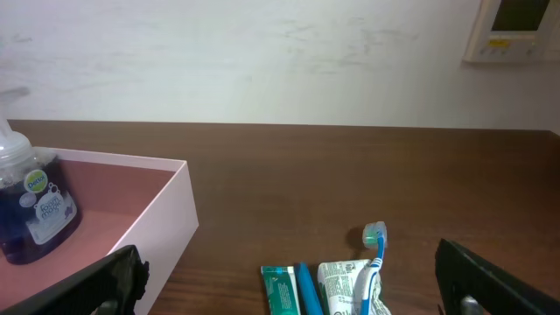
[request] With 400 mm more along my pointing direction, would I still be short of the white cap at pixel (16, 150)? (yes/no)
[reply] No
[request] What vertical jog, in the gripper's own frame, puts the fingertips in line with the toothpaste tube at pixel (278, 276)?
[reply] 149 mm down
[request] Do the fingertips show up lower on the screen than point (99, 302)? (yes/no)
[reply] No
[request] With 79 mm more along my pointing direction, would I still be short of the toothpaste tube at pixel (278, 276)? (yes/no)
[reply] Yes
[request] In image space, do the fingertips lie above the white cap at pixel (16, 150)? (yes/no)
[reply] No
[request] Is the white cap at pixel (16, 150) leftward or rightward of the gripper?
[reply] left
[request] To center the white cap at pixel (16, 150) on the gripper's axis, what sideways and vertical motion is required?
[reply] 249 mm left, then 34 mm down
